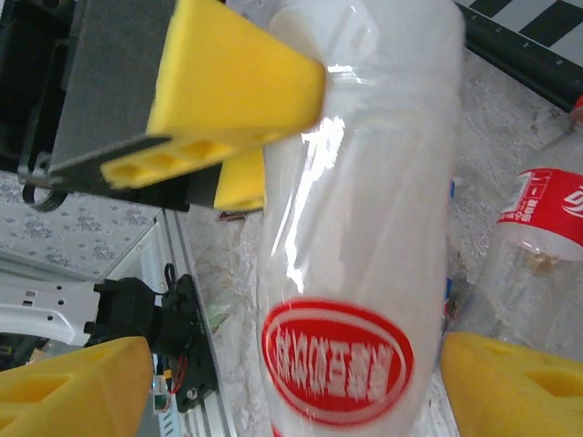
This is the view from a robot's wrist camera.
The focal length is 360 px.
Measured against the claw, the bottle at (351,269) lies right.
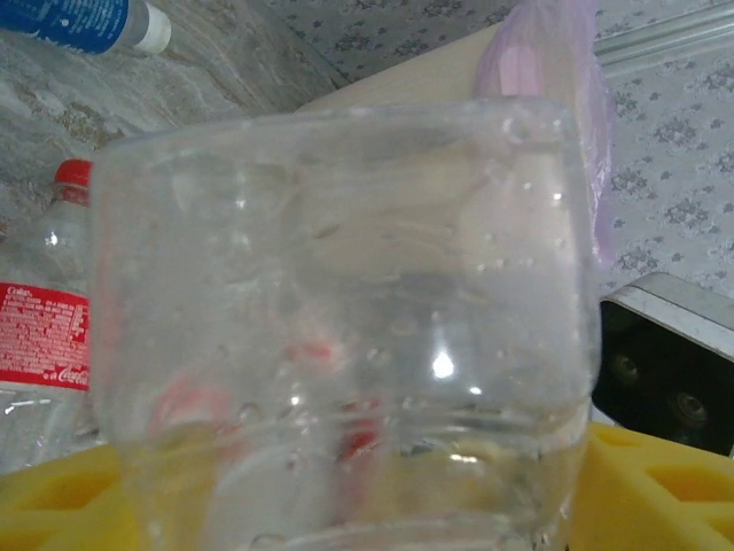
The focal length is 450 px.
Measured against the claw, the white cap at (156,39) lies left.
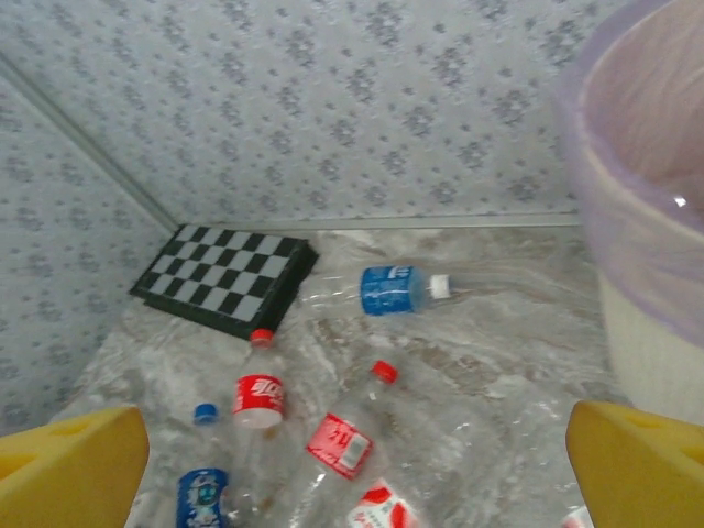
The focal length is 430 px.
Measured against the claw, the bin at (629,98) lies right.
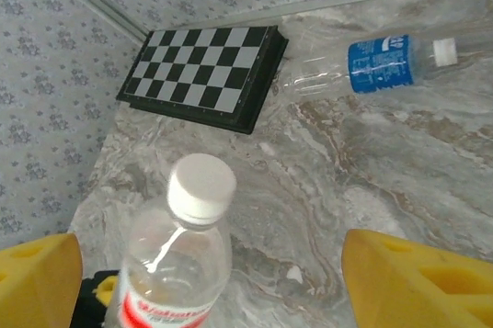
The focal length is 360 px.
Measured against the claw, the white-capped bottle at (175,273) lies left.
